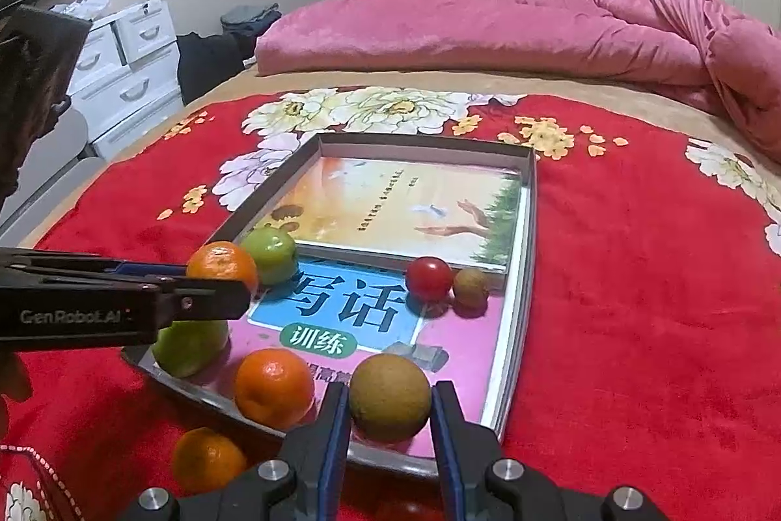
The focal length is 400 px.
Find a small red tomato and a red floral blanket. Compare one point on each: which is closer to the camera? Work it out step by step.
Small red tomato: at (427, 277), depth ≈ 24.2 cm
Red floral blanket: at (698, 365), depth ≈ 18.9 cm
Depths: 18.9 < 24.2
Answer: red floral blanket
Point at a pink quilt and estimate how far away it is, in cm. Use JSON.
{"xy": [684, 33], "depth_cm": 51.3}
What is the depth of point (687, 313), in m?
0.214
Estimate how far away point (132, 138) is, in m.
1.170
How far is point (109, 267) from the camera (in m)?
0.167
